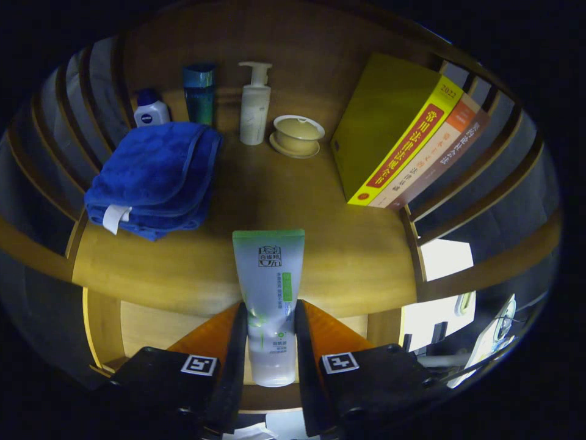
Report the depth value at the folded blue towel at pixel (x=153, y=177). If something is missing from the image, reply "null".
approx. 200 mm

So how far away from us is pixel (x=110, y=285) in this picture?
approx. 182 mm

